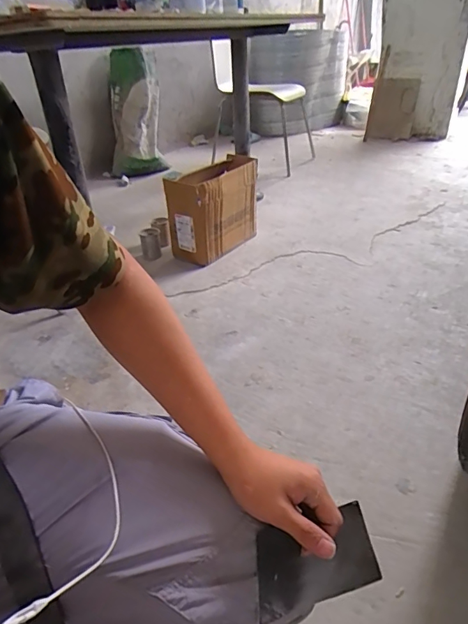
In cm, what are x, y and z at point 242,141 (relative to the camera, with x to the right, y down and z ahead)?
(4.0, -76.4, 193.9)

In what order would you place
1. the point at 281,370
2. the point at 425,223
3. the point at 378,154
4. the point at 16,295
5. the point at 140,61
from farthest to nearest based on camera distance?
the point at 378,154 → the point at 140,61 → the point at 425,223 → the point at 281,370 → the point at 16,295

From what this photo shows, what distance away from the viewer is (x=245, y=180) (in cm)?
149.8

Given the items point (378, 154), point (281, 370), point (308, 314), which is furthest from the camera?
point (378, 154)

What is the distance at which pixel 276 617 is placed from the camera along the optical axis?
40.2 centimetres

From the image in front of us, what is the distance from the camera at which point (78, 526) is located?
0.414 meters

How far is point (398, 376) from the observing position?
997mm

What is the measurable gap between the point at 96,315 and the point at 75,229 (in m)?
0.133

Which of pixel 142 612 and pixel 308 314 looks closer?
pixel 142 612

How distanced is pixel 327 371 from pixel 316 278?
448 mm

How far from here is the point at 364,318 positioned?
119.0cm

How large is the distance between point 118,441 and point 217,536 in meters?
0.138

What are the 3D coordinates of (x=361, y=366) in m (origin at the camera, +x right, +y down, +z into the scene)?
(0.305, 0.130, 1.037)

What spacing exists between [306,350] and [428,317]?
37.0 cm

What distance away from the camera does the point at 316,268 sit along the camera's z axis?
1443mm

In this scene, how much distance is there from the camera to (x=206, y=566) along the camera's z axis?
406 millimetres

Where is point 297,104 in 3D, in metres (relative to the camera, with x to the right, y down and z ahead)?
(0.379, -1.241, 2.594)

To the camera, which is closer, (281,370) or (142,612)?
(142,612)

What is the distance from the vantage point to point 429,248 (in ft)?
4.985

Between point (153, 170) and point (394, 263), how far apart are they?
1.447m

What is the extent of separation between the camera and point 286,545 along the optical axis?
42.6 centimetres

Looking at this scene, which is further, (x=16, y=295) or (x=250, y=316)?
(x=250, y=316)

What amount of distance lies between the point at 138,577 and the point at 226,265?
1145 mm
